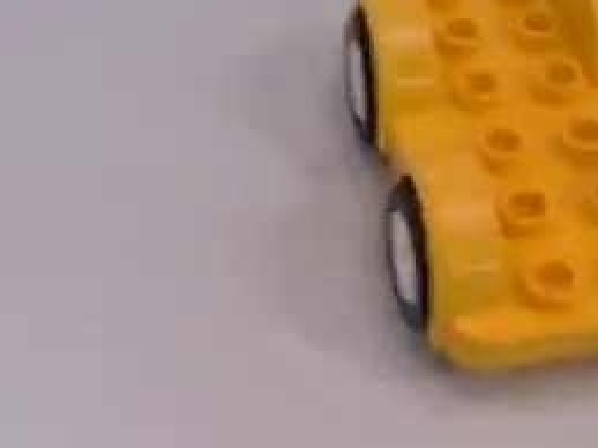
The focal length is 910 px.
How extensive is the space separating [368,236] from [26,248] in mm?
69

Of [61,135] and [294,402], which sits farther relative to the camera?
[61,135]

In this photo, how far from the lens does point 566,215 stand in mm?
160

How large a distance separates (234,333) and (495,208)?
0.054 meters

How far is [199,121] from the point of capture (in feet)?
0.683

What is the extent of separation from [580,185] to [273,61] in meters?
0.086

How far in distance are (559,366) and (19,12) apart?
15.8 cm

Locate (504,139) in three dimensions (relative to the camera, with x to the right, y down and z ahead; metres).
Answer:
(0.039, -0.015, 0.172)

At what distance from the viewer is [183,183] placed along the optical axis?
196 mm

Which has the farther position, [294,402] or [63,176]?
[63,176]

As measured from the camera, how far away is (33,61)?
223 millimetres

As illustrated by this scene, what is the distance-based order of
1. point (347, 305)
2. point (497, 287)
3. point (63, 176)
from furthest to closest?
1. point (63, 176)
2. point (347, 305)
3. point (497, 287)

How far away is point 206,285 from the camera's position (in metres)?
0.178

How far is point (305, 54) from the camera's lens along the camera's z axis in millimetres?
221

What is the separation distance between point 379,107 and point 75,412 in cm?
8.3

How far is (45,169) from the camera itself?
200 millimetres

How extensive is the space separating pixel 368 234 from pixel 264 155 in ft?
0.103

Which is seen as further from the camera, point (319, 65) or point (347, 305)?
point (319, 65)

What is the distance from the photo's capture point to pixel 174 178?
19.7cm

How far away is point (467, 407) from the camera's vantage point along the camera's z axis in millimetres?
157

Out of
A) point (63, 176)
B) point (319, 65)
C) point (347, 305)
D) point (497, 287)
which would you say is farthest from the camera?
point (319, 65)

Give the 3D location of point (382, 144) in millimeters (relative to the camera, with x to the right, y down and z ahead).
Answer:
(17, -16, 187)

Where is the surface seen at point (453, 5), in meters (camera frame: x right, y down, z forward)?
(0.033, -0.045, 0.198)
